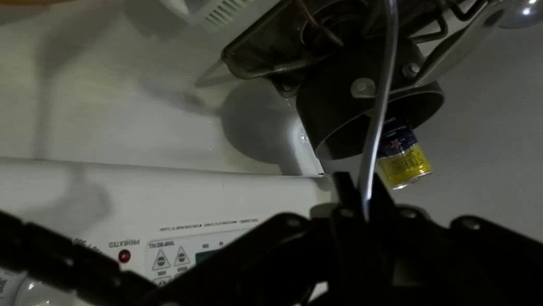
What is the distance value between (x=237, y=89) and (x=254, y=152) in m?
0.093

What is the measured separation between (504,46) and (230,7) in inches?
16.70

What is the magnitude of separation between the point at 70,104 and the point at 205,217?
0.497 ft

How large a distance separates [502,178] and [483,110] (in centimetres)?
10.1

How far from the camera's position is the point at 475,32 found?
23.1 centimetres

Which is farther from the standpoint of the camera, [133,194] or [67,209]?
[133,194]

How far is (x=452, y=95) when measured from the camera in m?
0.561

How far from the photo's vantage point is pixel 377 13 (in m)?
0.387

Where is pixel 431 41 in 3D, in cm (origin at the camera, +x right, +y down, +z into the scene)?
(22.2, -15.4, 52.0)

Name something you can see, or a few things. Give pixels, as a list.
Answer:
- metal spoon (386, 71)

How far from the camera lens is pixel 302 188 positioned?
0.494m

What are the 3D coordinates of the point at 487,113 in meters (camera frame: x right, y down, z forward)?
(0.310, -0.057, 0.534)

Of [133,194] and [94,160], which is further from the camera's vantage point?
[94,160]

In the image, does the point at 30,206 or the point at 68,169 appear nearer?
the point at 30,206

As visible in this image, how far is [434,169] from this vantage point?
568 mm

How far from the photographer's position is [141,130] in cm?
39.1

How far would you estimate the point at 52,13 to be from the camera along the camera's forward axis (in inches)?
11.20

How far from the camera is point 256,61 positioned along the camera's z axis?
0.440 m
